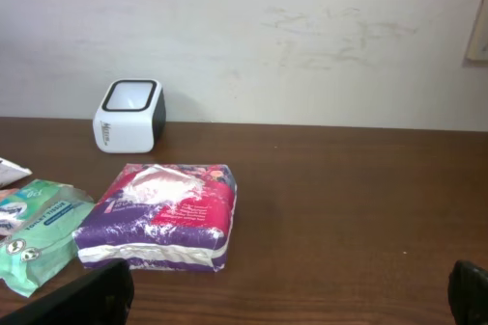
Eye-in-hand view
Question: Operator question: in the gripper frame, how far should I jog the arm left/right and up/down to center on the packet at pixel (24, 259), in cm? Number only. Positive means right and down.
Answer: [-22.4, 11.5]

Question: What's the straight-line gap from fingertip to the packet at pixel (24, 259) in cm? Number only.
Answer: 28.4

